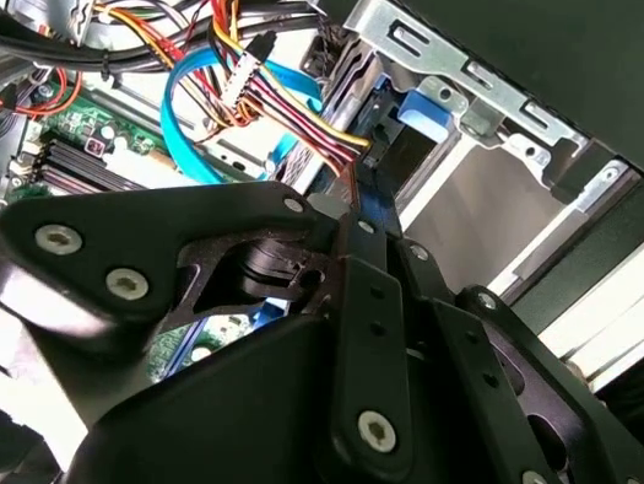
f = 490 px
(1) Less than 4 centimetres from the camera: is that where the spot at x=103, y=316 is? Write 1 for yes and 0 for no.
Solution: 0
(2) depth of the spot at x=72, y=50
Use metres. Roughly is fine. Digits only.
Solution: 0.24
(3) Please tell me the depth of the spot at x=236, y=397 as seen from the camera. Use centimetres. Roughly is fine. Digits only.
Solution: 7
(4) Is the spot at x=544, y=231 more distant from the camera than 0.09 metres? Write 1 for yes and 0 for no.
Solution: 1
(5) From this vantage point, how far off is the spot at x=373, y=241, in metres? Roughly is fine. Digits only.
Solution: 0.13
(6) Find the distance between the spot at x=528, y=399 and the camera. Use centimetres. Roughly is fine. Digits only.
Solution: 11
